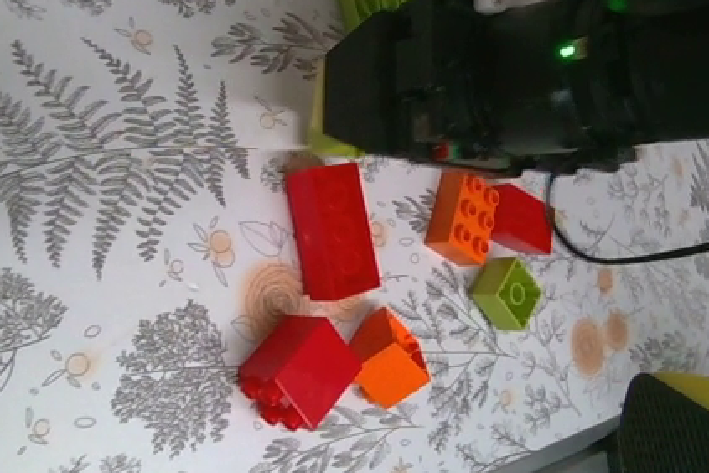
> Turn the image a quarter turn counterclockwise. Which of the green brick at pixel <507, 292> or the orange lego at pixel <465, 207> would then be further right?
The green brick.
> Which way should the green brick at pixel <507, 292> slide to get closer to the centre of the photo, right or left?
Left.
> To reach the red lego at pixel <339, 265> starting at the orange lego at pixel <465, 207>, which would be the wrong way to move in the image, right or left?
Right.
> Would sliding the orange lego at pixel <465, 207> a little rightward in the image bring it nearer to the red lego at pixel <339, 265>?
No.
